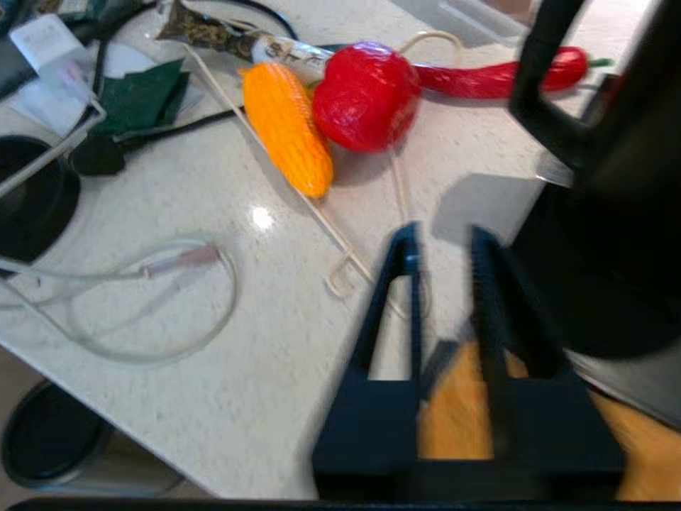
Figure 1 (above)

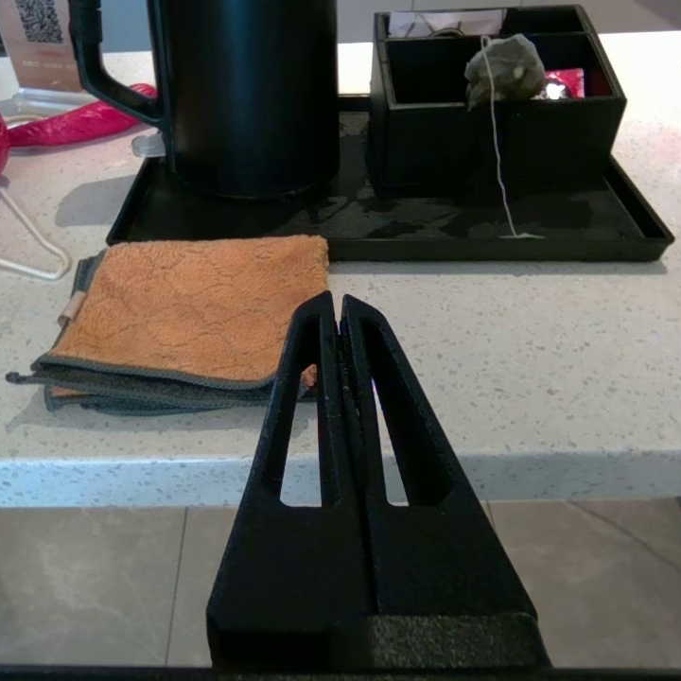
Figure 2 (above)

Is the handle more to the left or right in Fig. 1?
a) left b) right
b) right
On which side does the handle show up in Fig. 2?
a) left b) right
a) left
